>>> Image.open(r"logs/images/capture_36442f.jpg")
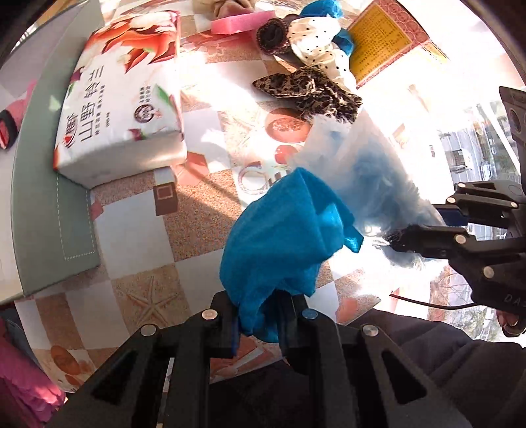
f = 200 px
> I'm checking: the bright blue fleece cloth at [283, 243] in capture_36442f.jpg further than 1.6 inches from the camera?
yes
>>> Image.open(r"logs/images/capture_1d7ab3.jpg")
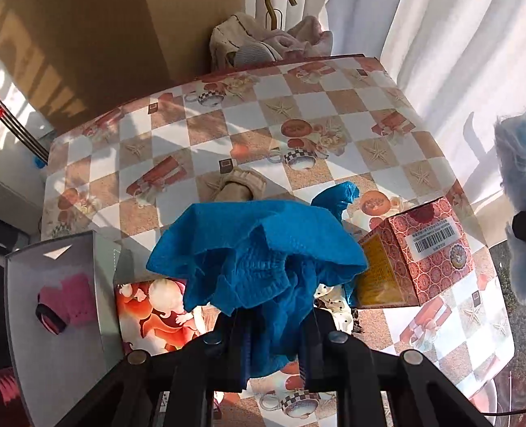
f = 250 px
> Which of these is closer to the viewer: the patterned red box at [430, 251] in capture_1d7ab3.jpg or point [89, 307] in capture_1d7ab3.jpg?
patterned red box at [430, 251] in capture_1d7ab3.jpg
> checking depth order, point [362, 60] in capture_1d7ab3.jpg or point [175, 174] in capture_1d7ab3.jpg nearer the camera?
point [175, 174] in capture_1d7ab3.jpg
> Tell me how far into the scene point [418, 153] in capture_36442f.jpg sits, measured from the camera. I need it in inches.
9.8
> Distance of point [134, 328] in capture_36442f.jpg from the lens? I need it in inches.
5.5
